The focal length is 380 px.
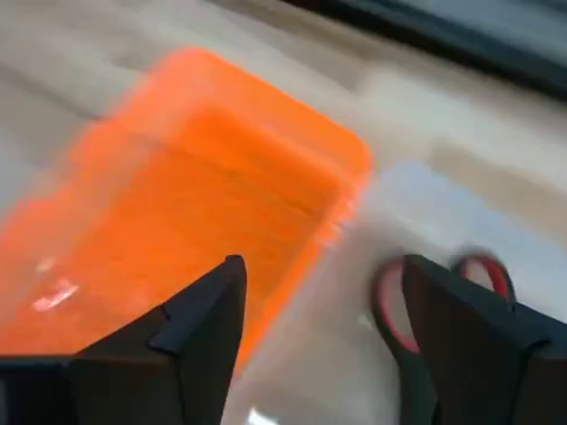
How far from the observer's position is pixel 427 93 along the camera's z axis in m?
0.249

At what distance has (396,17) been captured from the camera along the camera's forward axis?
25.5cm

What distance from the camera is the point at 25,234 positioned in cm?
23.1

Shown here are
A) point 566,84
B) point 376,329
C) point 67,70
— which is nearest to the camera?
point 376,329

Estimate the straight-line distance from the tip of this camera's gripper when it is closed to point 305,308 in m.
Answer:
0.104

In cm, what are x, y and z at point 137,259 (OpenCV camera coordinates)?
(-8.3, 2.7, 22.2)

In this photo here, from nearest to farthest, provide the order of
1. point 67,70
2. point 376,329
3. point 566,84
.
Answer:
point 376,329, point 566,84, point 67,70

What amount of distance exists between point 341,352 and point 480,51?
0.674 feet

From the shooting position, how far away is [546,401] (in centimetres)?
5.5

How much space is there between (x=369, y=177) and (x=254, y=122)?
8.0 centimetres

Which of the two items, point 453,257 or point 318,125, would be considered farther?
point 318,125

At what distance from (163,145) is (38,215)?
0.279 feet

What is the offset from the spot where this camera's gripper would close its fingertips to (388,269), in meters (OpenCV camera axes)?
(0.043, 0.013, 0.099)

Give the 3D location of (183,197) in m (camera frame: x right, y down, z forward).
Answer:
(-0.059, -0.009, 0.232)

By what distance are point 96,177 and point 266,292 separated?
0.128 meters

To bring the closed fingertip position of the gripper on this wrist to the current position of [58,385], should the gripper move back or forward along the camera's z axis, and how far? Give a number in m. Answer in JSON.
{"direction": "back", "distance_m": 0.075}

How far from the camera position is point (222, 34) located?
0.275m

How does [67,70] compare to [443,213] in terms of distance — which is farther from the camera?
[67,70]

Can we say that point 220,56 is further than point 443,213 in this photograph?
Yes

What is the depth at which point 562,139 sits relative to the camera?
0.232 meters

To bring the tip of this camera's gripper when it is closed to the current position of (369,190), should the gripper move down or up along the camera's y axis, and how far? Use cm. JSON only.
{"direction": "up", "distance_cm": 3.2}

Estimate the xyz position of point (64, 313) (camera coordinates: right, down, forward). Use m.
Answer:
(-0.120, 0.056, 0.214)

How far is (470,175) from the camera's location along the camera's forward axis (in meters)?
0.228

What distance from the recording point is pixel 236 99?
249mm

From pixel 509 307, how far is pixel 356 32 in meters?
0.243

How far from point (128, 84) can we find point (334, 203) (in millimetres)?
165

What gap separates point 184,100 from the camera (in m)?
0.255
